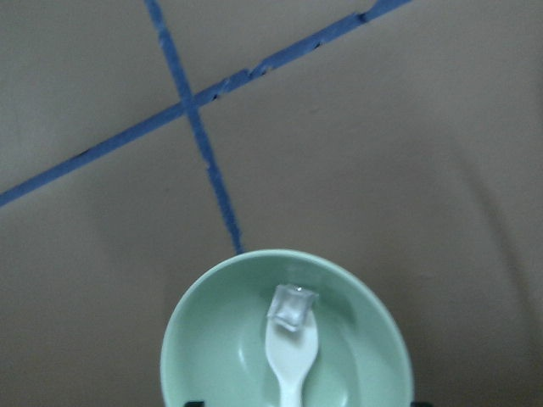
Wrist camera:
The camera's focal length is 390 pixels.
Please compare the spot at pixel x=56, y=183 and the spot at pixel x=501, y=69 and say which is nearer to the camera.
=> The spot at pixel x=501, y=69.
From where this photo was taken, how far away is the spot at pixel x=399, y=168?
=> 24.4 cm.
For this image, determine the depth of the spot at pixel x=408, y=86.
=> 24.2 cm.
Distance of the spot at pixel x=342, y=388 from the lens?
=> 24.3 cm.
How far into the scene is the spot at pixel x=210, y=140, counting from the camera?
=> 27.5 cm.
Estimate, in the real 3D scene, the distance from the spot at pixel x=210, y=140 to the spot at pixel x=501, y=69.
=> 18.6 cm.
